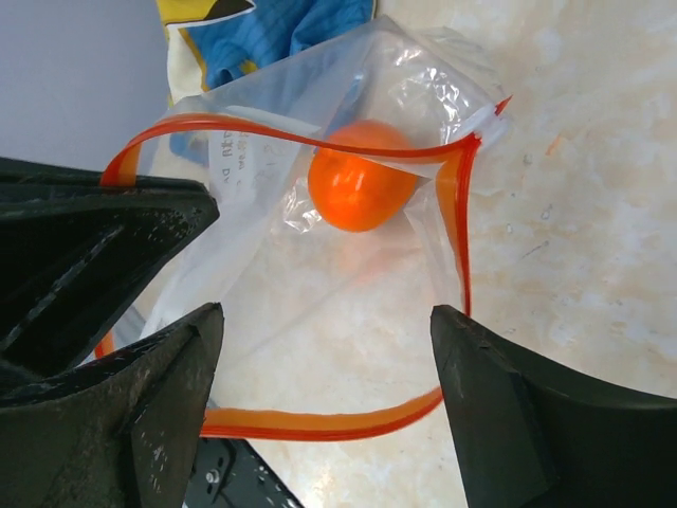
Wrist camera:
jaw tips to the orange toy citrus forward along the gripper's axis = 14.1 centimetres
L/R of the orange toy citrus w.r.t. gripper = right
